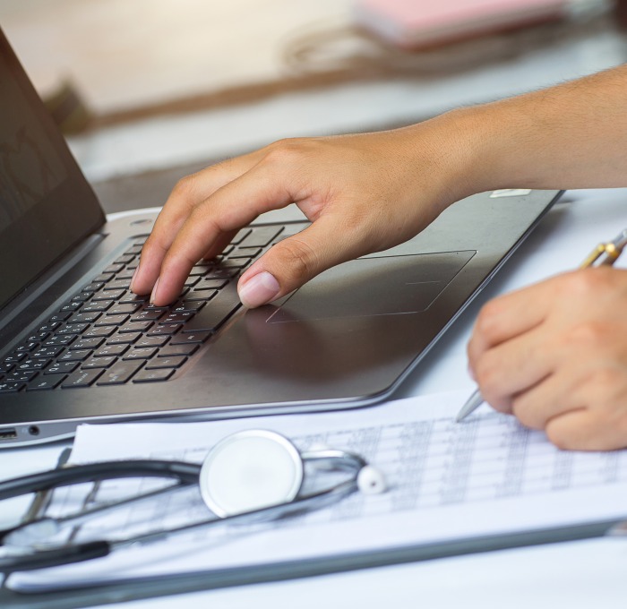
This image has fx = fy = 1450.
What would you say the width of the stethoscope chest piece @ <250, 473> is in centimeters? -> Approx. 4.1 centimetres
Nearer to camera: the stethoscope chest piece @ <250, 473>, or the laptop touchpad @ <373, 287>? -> The stethoscope chest piece
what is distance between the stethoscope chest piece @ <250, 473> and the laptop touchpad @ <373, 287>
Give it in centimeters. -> Approx. 16.9 centimetres
